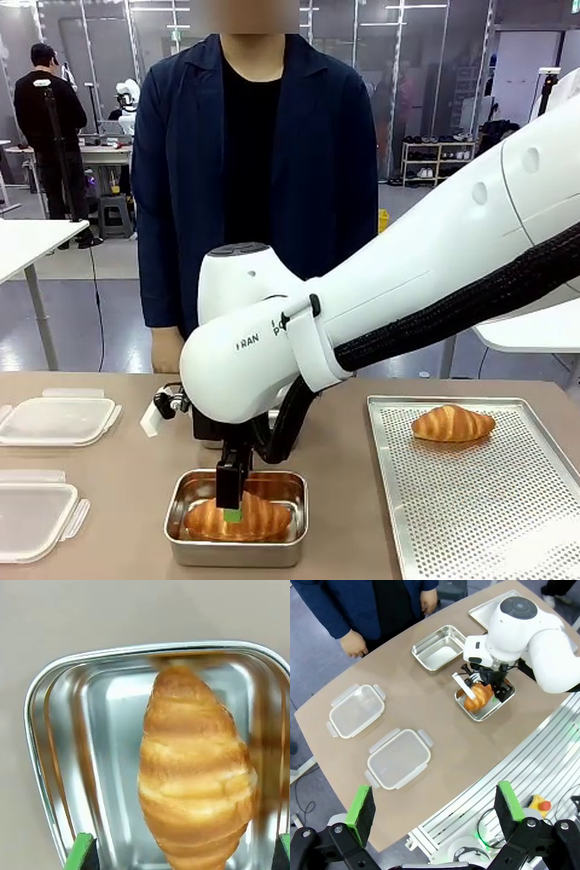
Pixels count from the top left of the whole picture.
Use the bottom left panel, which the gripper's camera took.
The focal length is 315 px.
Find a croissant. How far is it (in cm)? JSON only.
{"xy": [193, 773], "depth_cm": 15.6}
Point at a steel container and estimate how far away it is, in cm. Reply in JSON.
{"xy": [50, 737], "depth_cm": 15.0}
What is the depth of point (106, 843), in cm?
21.5
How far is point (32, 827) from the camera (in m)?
0.224
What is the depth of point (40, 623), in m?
0.172
